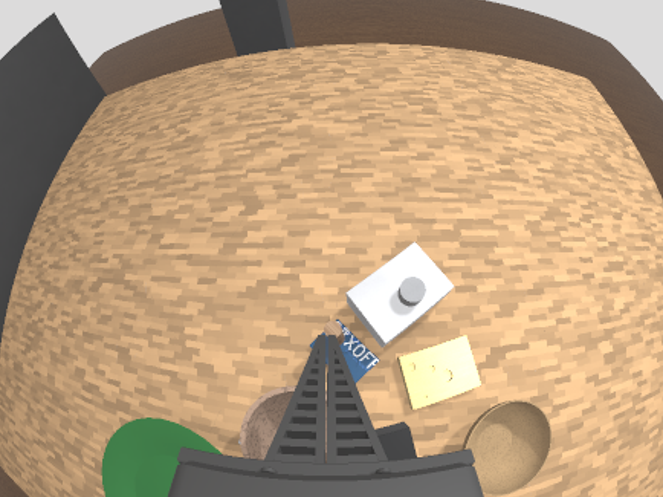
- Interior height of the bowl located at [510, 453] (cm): 4
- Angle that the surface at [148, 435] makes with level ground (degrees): 19
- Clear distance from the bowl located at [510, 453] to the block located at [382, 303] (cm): 12
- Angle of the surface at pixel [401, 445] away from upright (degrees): 90
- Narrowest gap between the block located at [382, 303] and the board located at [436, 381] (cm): 2
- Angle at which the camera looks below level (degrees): 65
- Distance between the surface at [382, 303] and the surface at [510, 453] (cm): 24
